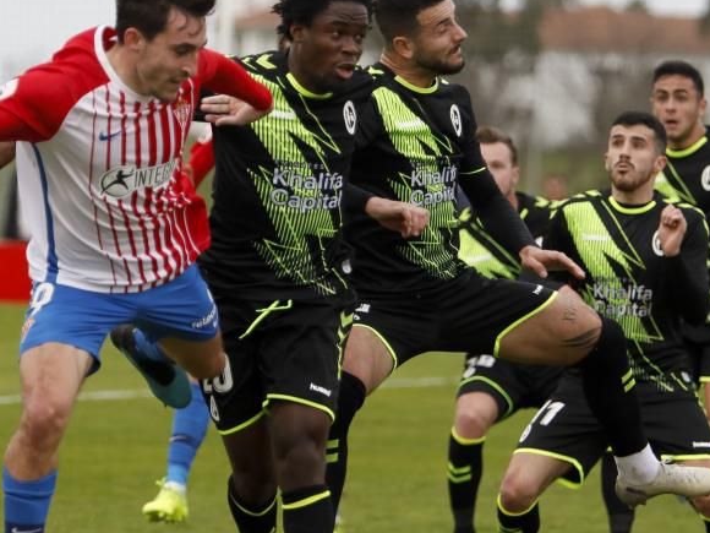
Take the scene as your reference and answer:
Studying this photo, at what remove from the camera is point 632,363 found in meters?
15.7

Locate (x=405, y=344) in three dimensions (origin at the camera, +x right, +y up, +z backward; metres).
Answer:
(0.21, -0.32, -15.13)

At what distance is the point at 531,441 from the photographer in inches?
605

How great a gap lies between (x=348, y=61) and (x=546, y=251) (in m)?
1.55

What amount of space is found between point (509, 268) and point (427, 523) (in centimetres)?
248

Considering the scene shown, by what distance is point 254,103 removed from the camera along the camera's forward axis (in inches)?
539

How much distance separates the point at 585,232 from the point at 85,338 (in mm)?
3863

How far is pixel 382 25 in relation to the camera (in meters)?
15.5

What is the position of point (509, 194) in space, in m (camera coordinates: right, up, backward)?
(0.82, 0.38, -19.78)

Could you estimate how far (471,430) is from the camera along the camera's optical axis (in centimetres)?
1814

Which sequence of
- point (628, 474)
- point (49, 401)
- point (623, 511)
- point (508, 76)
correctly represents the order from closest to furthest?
point (49, 401) → point (628, 474) → point (623, 511) → point (508, 76)

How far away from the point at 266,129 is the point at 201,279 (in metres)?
0.82

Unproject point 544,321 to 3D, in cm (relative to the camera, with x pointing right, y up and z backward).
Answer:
(75, -22, -1480)

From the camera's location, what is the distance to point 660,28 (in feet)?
165

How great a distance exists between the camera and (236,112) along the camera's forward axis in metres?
13.7

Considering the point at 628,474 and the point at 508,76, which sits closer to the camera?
the point at 628,474

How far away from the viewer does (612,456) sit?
16065 millimetres

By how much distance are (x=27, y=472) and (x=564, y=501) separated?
10.6 meters

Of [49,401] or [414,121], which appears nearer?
[49,401]

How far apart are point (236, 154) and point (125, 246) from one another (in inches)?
44.7

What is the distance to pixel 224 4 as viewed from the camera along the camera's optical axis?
164 feet

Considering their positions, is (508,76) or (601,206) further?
(508,76)

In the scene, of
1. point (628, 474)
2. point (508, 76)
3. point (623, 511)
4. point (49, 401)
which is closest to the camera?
point (49, 401)
